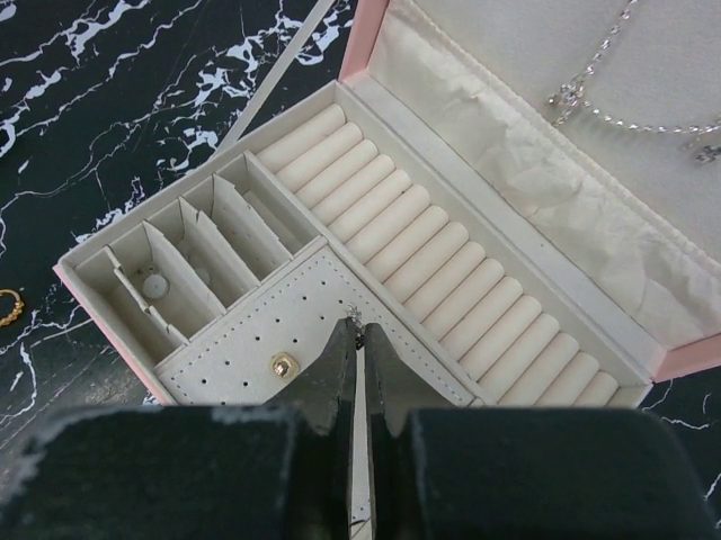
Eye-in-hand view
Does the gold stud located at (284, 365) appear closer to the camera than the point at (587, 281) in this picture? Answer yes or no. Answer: yes
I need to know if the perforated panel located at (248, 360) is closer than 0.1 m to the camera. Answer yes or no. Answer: no
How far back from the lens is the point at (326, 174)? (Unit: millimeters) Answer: 240 mm
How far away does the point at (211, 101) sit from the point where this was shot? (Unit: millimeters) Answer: 325 mm
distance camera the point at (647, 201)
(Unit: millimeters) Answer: 186 mm
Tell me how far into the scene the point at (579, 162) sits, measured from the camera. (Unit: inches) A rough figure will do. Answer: 8 in
